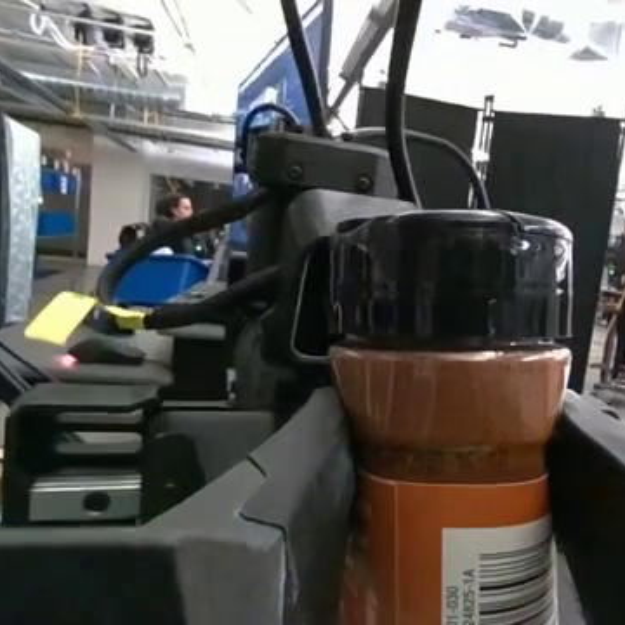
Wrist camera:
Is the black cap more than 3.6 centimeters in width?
no
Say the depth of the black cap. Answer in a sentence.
That's 8.6 centimeters.
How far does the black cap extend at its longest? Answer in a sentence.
It measures roughly 4.0 centimeters.
